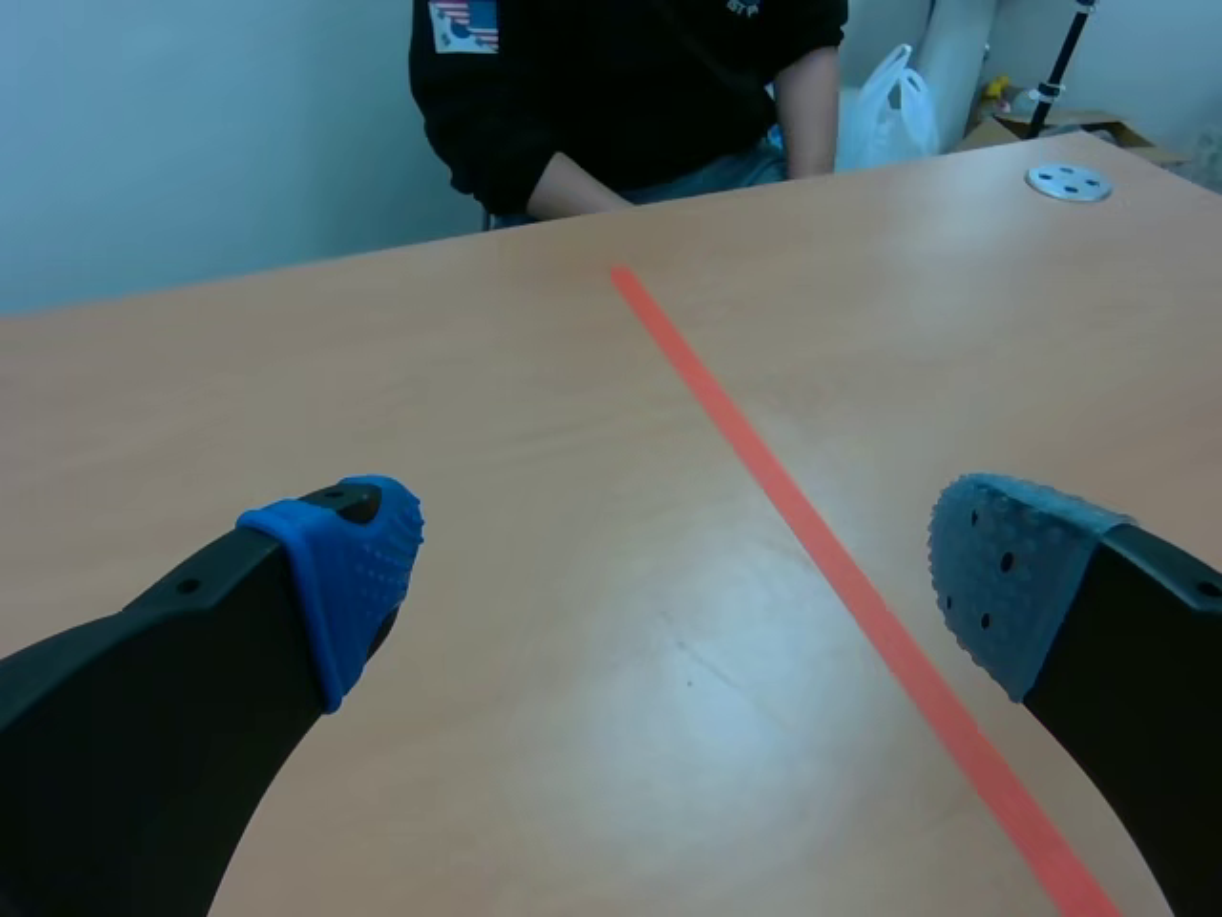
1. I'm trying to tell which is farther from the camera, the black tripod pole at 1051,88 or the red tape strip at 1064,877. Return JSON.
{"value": "black tripod pole"}
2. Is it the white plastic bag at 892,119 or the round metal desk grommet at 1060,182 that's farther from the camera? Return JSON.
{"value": "white plastic bag"}
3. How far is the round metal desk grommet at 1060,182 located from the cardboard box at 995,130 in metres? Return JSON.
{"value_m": 1.581}
